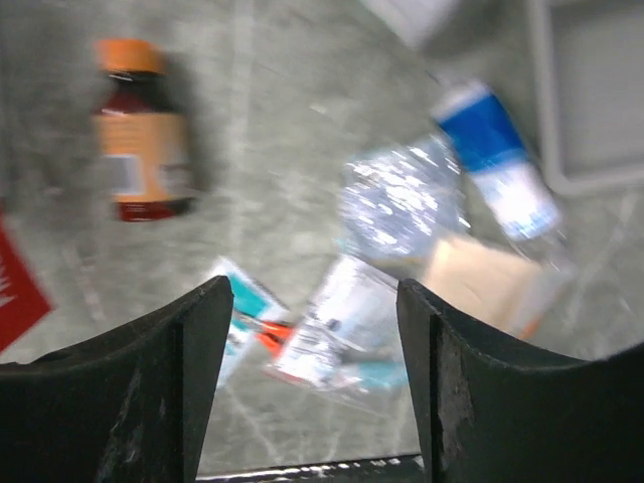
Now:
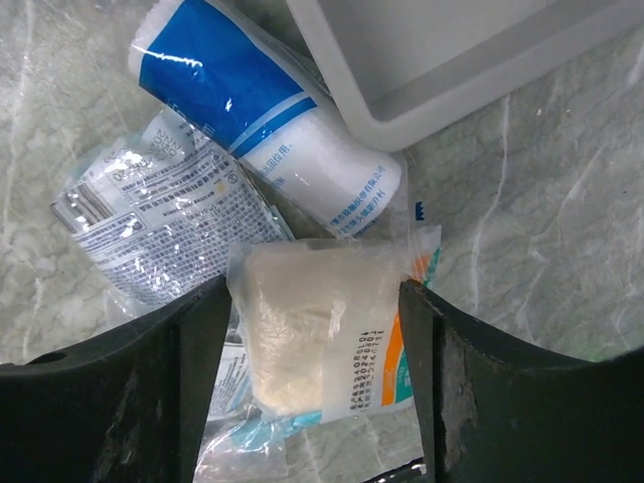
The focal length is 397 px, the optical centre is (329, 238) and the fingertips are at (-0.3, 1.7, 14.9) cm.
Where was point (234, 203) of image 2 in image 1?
[444, 200]
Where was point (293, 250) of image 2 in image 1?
[471, 243]
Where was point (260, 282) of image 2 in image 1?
[443, 259]
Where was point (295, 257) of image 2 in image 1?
[472, 248]
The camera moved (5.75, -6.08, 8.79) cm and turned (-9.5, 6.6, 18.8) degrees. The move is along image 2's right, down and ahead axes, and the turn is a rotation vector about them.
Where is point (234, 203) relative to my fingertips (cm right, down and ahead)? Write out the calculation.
Match in image 1: (444, 200)
Lens distortion: small
With the camera's turn undone = (444, 200) rotated by (9.5, -6.6, -18.8) degrees = (371, 106)
Parallax in x = 371 - 234 = 137 px
Pixels from centre = 371 - 329 = 42 px
Depth = (focal length * move right - pixels from centre * move ahead) / parallax = (397 * 5.75 - 42 * 8.79) / 137 = (2282.75 - 369.18) / 137 = 1913.57 / 137 = 14.0 cm
Right of the camera = (x - centre x) * depth / focal length = (234 - 329) * 14.0 / 397 = -3.4 cm
Down from the camera = (y - centre y) * depth / focal length = (203 - 238) * 14.0 / 397 = -1.2 cm
Offset = (right, down, depth) - fingertips = (-3.4, -1.2, 14.0) - (-0.3, 1.7, 14.9) = (-3.1, -2.9, -0.9) cm
Between the fingers? no
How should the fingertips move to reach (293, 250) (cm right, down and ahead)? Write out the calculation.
Match in image 1: (471, 243)
Lens distortion: small
With the camera's turn undone = (471, 243) rotated by (9.5, -6.6, -18.8) degrees = (408, 140)
Parallax in x = 408 - 293 = 115 px
Pixels from centre = 408 - 329 = 79 px
Depth = (focal length * move right - pixels from centre * move ahead) / parallax = (397 * 5.75 - 79 * 8.79) / 115 = (2282.75 - 694.41) / 115 = 1588.34 / 115 = 13.8 cm
Right of the camera = (x - centre x) * depth / focal length = (293 - 329) * 13.8 / 397 = -1.3 cm
Down from the camera = (y - centre y) * depth / focal length = (250 - 238) * 13.8 / 397 = 0.4 cm
Offset = (right, down, depth) - fingertips = (-1.3, 0.4, 13.8) - (-0.3, 1.7, 14.9) = (-1.0, -1.3, -1.1) cm
Between the fingers? maybe
